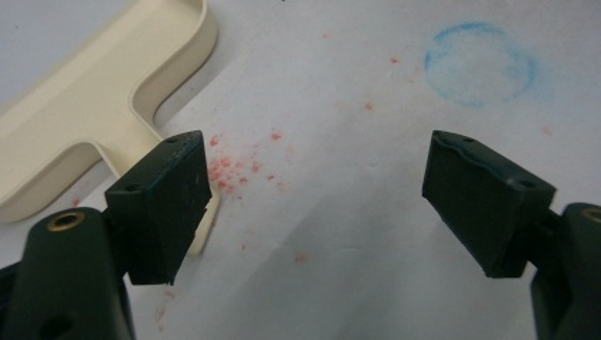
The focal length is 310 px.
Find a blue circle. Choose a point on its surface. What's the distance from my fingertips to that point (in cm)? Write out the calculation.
Where the fingertips would meet: at (314, 156), depth ≈ 10.8 cm
Blue circle: at (481, 70), depth ≈ 13.8 cm
Forward = object depth − fingertip depth = 13.8 − 10.8 = 3.0 cm
Right of the fingertips ≈ 7.7 cm
Down from the fingertips ≈ -4.1 cm
Total distance = √(forward² + right² + down²) = √(3.0² + 7.7² + (-4.1)²) = 9.2 cm
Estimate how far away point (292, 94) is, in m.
0.157
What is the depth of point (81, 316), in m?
0.048
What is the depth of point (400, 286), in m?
0.111
